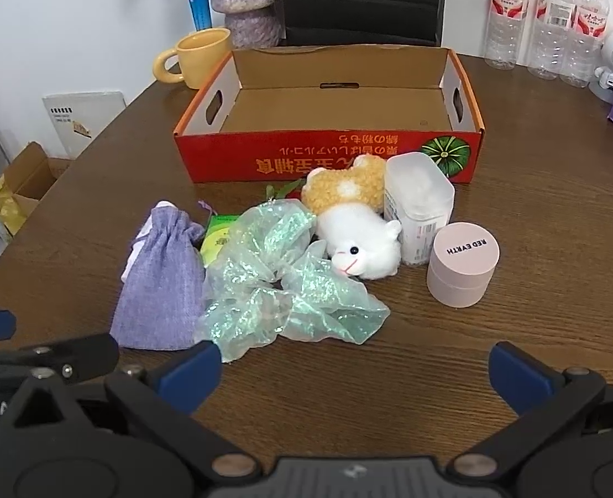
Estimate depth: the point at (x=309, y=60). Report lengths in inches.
22 inches

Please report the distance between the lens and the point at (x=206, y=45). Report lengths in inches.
25 inches

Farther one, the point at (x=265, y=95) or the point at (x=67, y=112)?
the point at (x=67, y=112)

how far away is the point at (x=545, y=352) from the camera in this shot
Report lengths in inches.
12 inches

